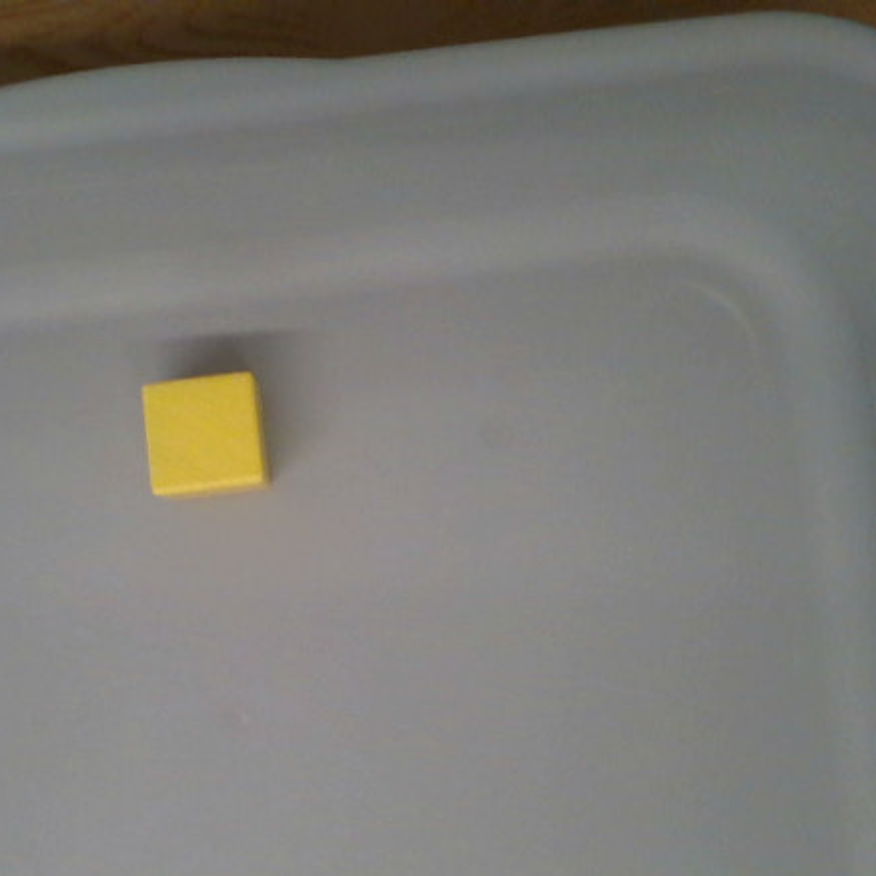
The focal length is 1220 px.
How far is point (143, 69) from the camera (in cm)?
40.3
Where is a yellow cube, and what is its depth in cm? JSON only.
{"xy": [205, 440], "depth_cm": 46.9}
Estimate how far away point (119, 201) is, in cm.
46.6
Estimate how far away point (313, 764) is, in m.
0.51
